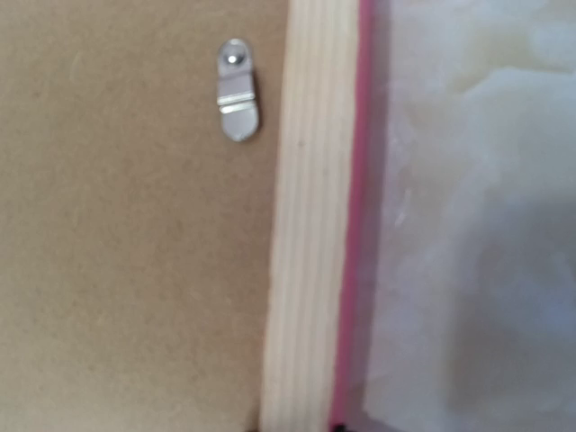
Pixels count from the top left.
**Question:** Find the distance between the spot at 477,356 and the camera. Measure in cm. Roughly is fine.
**Answer:** 9

**Question:** Compute the norm of the vector from the spot at 379,89 to the spot at 477,356. Measure in cm. Roughly is fine.
**Answer:** 6

**Question:** please estimate depth for the spot at 379,89
Measure in cm. Roughly is fine.
**Answer:** 10

**Question:** The spot at 550,34 is how far from the spot at 262,148? Measure in cm. Roughly is fine.
**Answer:** 7

**Question:** What's the spatial distance between the spot at 94,310 and the spot at 204,332? Measure in cm. Roughly is fine.
**Answer:** 3

**Question:** Say the depth of the spot at 219,373. Measure in cm. Roughly is fine.
**Answer:** 10

**Question:** Give the depth of the spot at 262,148 relative to the camera. Measure in cm. Roughly is fine.
**Answer:** 10

**Question:** 8 cm: is the spot at 204,332 farther than that from the camera? Return a boolean.
**Answer:** true

